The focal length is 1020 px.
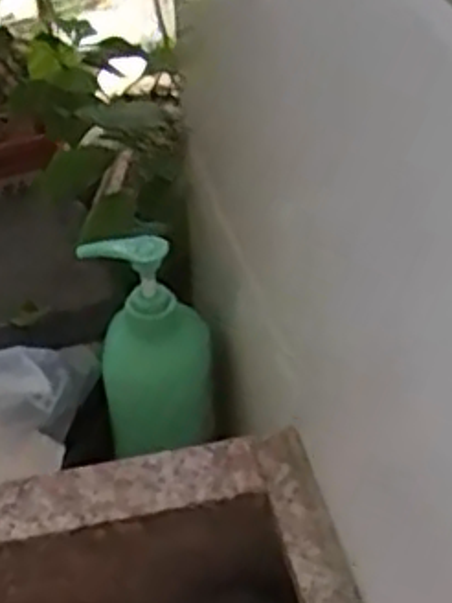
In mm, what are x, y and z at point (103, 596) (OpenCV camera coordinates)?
(-69, 165, 569)

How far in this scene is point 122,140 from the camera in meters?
0.734

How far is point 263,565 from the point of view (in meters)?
0.554

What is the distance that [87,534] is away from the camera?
20.29 inches

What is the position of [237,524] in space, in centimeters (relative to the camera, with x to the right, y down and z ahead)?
(0.6, 11.8, 54.1)

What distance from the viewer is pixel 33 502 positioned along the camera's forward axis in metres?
0.519

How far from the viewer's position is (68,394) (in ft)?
2.313

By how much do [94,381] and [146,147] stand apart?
0.171m

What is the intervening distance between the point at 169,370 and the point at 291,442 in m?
0.156

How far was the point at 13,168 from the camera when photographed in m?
0.913

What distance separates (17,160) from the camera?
911mm

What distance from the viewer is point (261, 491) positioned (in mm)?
524

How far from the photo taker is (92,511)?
513 millimetres

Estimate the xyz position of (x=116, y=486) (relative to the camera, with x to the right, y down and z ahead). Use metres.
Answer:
(-0.057, 0.096, 0.526)
